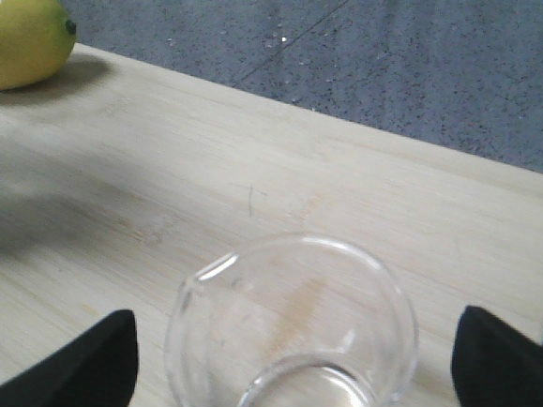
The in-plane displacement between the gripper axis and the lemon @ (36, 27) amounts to 5.8 inches to the left and 3.1 inches up.
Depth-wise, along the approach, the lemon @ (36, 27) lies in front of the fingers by 7.1 inches.
